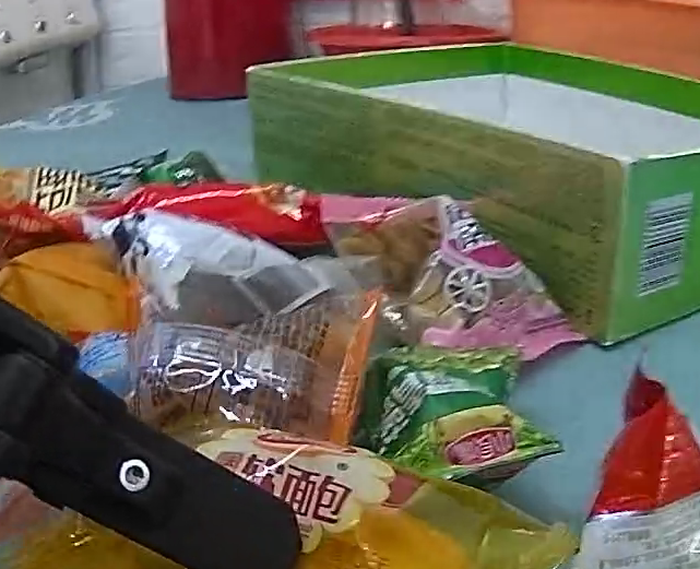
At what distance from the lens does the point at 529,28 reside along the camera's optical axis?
21.33 inches

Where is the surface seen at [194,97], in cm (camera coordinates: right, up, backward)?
(-15.2, 18.8, -78.7)

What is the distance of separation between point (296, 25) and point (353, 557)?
2.439 feet

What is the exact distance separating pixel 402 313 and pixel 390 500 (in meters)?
0.130

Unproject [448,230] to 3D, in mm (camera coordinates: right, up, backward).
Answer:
(32, 18, -264)

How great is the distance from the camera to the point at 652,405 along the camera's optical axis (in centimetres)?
16.5

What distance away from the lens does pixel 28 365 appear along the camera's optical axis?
86mm

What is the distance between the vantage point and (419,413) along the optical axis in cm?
19.7

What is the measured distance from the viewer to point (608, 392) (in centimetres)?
25.6

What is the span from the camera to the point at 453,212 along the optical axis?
10.57 inches

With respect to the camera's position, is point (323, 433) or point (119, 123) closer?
point (323, 433)

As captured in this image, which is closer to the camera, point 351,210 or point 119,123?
point 351,210

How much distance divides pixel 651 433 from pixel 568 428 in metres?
0.076

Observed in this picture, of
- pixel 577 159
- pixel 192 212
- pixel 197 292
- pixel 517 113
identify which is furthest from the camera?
pixel 517 113

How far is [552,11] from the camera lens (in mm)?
519

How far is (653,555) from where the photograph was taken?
159mm

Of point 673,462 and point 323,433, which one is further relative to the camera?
point 323,433

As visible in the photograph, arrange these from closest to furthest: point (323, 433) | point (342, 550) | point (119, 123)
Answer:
1. point (342, 550)
2. point (323, 433)
3. point (119, 123)

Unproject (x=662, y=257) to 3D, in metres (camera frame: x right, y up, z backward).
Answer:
(0.112, 0.012, -0.280)

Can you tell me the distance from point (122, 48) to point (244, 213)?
29.02 inches

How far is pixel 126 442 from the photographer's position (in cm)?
10.1

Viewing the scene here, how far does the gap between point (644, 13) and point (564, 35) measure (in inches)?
2.45

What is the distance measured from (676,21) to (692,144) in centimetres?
9.0
